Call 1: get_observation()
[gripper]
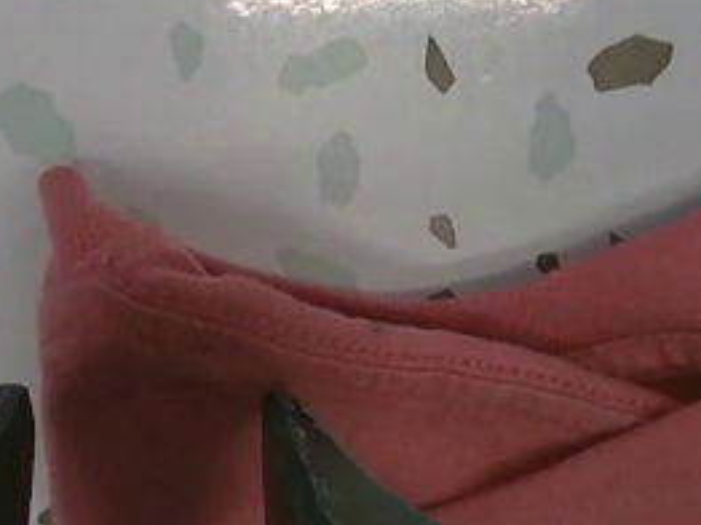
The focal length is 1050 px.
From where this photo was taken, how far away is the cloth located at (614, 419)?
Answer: ~175 mm
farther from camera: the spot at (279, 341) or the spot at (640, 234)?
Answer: The spot at (640, 234)
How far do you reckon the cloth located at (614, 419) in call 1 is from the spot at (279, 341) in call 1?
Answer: ~58 mm
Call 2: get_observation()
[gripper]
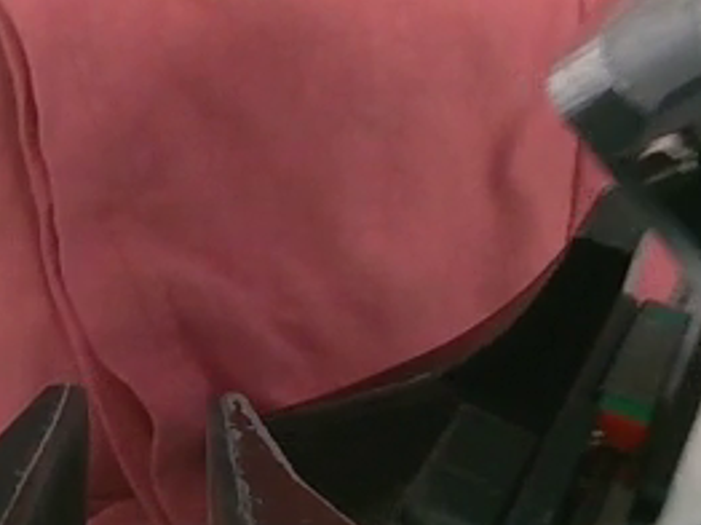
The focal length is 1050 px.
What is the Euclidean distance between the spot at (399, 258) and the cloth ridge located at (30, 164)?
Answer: ~101 mm
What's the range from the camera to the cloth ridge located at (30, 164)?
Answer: ~231 mm
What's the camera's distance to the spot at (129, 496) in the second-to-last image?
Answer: ~159 mm
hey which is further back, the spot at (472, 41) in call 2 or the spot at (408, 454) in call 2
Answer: The spot at (472, 41) in call 2
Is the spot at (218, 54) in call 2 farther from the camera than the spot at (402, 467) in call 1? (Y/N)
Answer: Y
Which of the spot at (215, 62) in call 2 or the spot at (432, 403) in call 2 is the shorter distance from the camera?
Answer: The spot at (432, 403) in call 2
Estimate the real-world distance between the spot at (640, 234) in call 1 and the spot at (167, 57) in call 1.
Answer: ~84 mm
